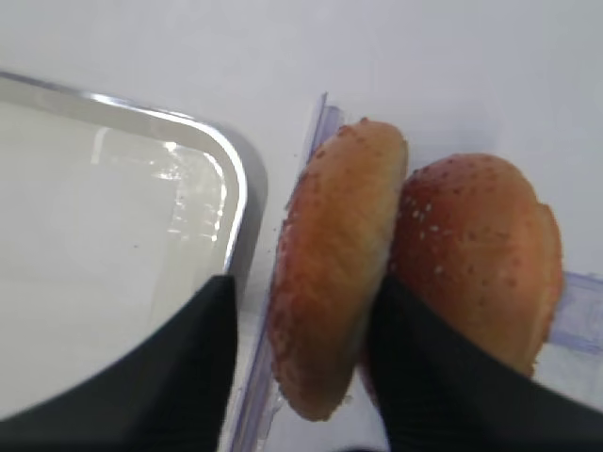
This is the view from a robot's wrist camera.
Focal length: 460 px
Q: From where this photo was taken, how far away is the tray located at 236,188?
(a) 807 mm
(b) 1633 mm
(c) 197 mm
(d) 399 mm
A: c
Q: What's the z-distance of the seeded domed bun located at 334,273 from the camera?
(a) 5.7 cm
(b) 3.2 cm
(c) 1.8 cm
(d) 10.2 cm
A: d
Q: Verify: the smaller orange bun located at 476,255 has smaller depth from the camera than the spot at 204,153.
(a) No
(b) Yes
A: b
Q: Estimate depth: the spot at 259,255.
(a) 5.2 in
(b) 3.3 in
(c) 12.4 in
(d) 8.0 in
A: d
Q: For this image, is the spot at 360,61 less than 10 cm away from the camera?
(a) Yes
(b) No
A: b
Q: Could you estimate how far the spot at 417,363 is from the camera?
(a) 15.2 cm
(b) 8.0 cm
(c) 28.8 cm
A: b
